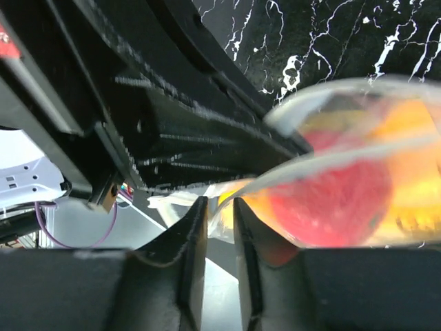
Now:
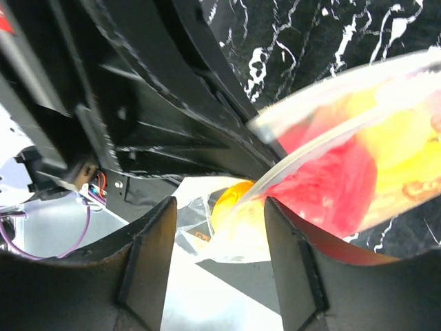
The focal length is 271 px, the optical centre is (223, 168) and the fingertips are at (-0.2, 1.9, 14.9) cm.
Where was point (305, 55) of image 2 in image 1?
[342, 64]
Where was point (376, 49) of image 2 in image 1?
[420, 60]
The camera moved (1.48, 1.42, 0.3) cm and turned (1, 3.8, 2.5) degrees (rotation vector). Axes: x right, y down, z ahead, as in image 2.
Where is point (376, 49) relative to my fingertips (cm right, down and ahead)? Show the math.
In image 1: (420, 60)
Lens distortion: small, but the shift is too small to rely on once the turn is undone
Depth ≈ 29.4 cm
Right of the camera ≈ 16.9 cm
Down from the camera ≈ -13.1 cm
Offset = (right, down, depth) − fingertips = (16.9, -13.1, 29.4) − (-0.2, 1.9, 14.9) = (17.1, -15.0, 14.5) cm
Between the fingers? no
